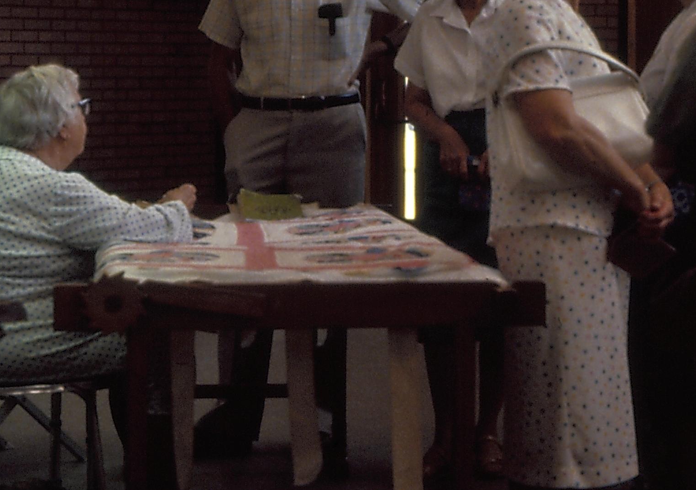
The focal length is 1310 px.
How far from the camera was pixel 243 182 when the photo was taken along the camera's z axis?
4.33 meters

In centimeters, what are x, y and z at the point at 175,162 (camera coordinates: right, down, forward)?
(-137, -66, 1055)

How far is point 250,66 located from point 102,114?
5998 millimetres

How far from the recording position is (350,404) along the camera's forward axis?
527 centimetres

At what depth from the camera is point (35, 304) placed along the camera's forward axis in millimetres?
3289

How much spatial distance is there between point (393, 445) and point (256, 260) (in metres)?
0.53

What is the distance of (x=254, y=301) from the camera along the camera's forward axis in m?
2.46

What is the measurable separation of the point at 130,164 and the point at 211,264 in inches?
302

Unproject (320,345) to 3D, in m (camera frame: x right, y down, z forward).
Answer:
(-0.10, 0.38, 5.03)

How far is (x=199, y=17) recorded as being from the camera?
34.3 ft

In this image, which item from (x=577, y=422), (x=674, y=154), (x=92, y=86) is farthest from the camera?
(x=92, y=86)

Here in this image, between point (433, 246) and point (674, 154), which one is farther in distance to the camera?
point (433, 246)

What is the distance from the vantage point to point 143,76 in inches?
405

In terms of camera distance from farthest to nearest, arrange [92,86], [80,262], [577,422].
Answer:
1. [92,86]
2. [80,262]
3. [577,422]

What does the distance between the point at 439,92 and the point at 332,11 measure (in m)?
0.47

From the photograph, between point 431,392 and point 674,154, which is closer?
point 674,154

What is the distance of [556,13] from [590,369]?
2.42ft

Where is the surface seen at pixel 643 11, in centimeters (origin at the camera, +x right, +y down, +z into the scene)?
(120, -95, 523)

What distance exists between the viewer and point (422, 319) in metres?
2.52

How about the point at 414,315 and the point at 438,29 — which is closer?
the point at 414,315

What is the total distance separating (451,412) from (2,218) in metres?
1.22

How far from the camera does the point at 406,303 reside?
250 centimetres

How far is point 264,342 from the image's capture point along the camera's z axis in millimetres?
4290
